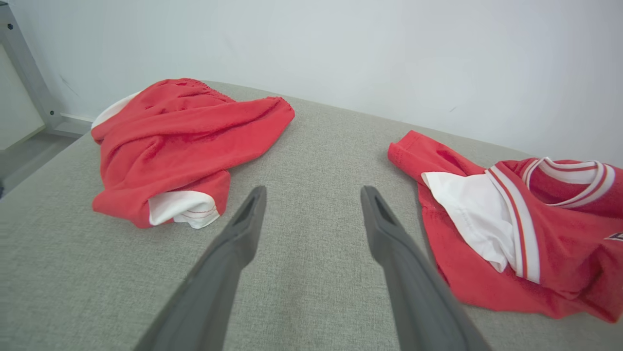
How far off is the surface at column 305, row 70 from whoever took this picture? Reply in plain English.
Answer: The camera is separated from the surface at column 305, row 70 by 56 centimeters.
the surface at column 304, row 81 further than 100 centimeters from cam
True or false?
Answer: False.
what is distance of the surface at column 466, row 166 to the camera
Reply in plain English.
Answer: The surface at column 466, row 166 sits 30 centimeters from the camera.
